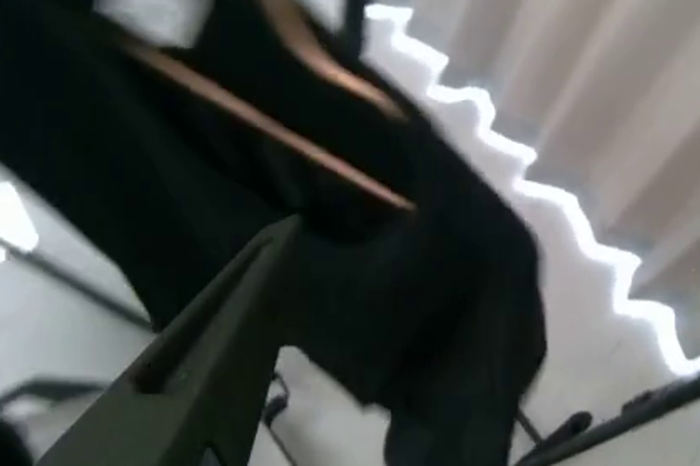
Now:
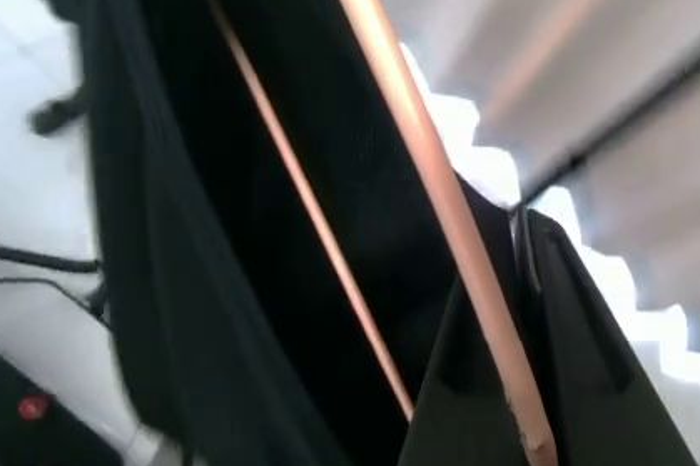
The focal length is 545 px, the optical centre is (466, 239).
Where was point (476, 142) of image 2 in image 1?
[633, 296]
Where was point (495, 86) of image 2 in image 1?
[658, 242]
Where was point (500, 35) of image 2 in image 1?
[669, 195]
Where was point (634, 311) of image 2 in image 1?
out of view
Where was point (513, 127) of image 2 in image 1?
[674, 285]
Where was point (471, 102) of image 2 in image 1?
[631, 255]
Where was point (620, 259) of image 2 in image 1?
out of view
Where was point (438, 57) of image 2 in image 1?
[601, 210]
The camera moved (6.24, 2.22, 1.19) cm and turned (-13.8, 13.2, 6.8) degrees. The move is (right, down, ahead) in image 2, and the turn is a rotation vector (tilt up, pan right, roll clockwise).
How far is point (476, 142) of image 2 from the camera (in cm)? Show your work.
Match in image 1: (633, 296)
Lens distortion: small
With the camera's turn undone = (633, 296) rotated by (13.8, -13.2, -6.8) degrees = (501, 152)
Disparity in x = 501 - 476 = 25 px
Pixels from centre = 501 - 466 = 35 px
Depth = (focal length * move right - pixels from centre * move ahead) / disparity = (545 * 6.24 - 35 * 1.19) / 25 = (3400.8 - 41.65) / 25 = 3359.15 / 25 = 134.4 cm
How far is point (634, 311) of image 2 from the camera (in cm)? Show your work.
Match in image 1: out of view, so can't triangulate
Depth by eye ~ 139.3 cm
